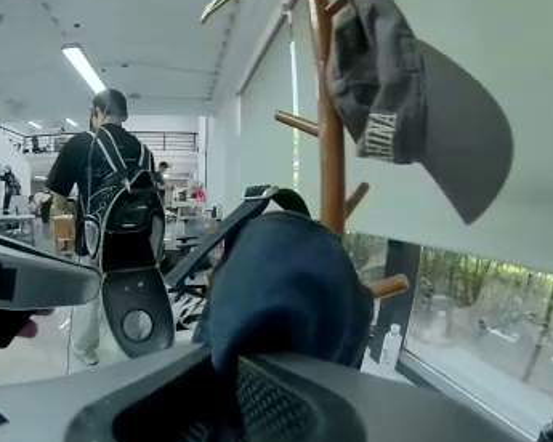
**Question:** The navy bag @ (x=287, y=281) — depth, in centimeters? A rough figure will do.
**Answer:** It's roughly 11cm from the lens.

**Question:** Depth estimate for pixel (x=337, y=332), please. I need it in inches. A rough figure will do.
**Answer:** Its depth is about 4in.

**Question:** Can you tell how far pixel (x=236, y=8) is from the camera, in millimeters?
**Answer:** Depth: 1898mm.

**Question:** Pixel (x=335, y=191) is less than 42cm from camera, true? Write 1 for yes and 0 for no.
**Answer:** 1

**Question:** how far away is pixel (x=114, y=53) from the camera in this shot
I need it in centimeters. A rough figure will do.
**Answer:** Roughly 216cm.

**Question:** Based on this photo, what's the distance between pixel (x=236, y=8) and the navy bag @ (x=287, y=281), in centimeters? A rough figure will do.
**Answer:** The distance is about 277cm.

